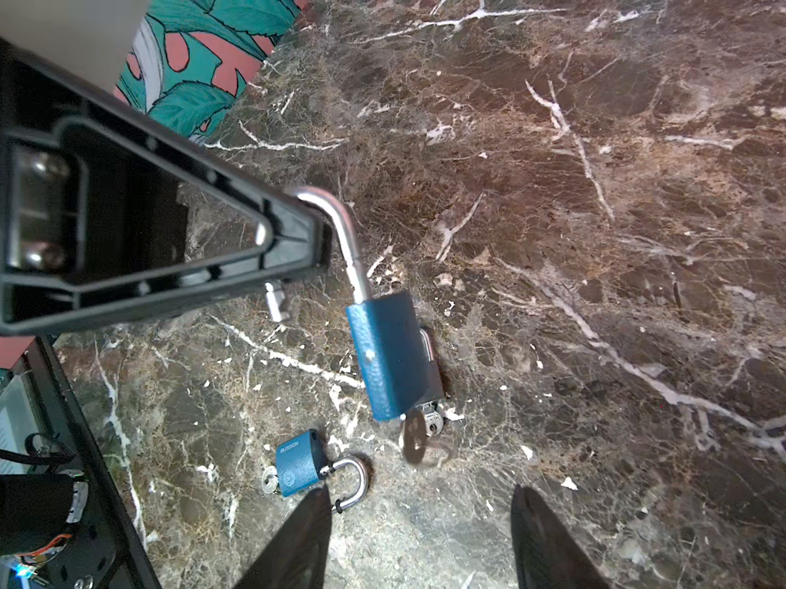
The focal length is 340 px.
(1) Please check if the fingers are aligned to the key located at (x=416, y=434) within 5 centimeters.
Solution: no
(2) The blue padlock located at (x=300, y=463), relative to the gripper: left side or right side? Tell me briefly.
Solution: Left, that's it.
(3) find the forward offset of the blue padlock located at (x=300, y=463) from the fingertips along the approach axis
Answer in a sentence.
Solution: It's 12.2 centimeters.
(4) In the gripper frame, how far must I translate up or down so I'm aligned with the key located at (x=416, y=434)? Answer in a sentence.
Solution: It's 9.8 centimeters down in the gripper's frame.
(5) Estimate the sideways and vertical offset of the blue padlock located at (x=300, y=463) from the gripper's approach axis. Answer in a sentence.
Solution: Go 8.8 centimeters left and 12.5 centimeters down.
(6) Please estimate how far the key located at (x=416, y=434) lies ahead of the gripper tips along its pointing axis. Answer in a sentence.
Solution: That'd be 12.2 centimeters.
